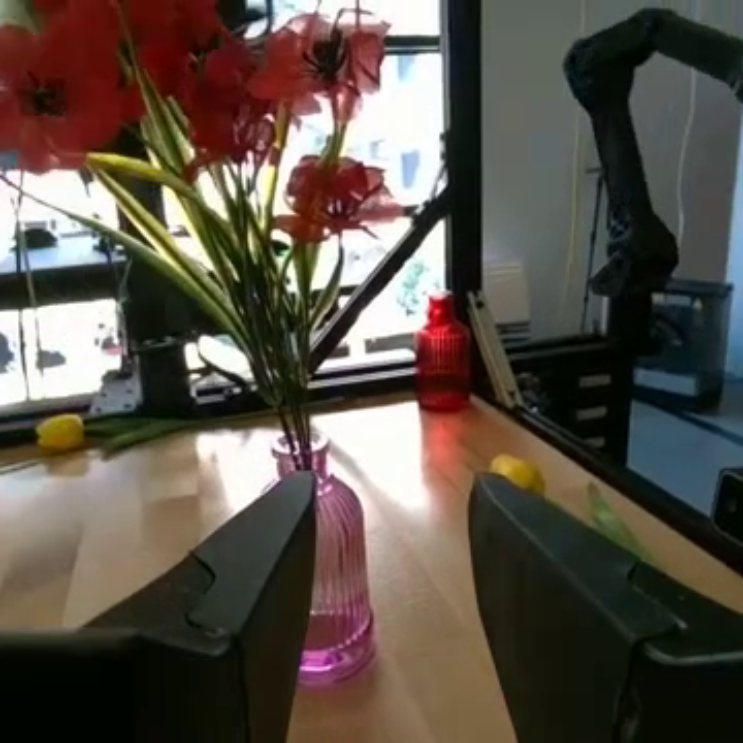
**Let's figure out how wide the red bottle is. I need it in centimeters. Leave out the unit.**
6.0

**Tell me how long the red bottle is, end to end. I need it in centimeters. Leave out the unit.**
13.1

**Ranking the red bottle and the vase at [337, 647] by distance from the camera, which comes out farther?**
red bottle

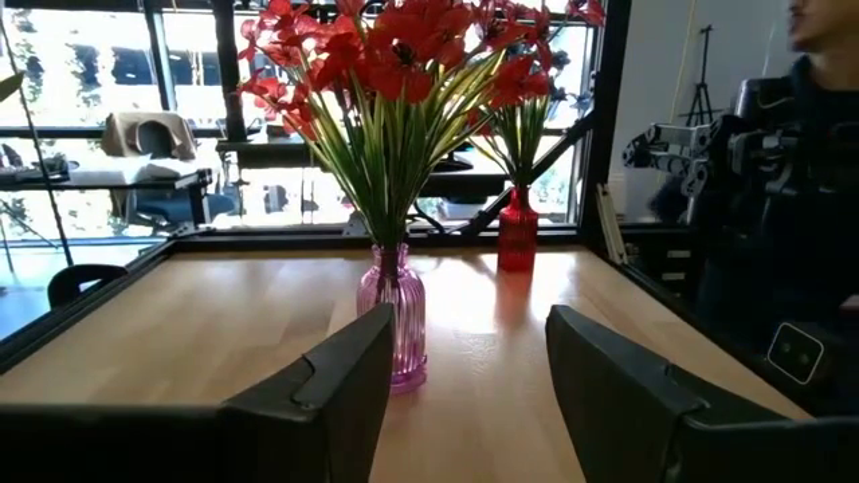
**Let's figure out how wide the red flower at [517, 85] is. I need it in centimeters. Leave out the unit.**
3.5

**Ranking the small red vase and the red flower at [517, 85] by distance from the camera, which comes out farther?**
small red vase

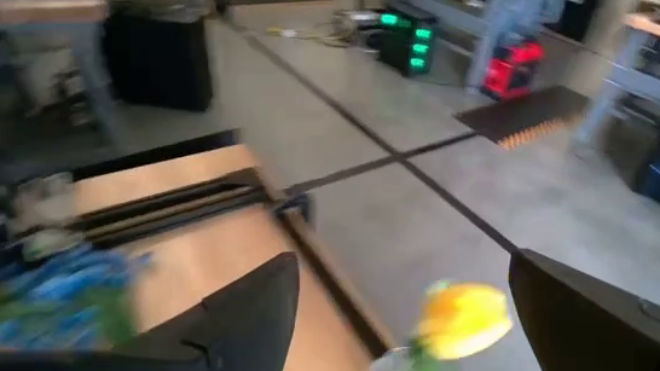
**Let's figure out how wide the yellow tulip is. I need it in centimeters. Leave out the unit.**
3.2

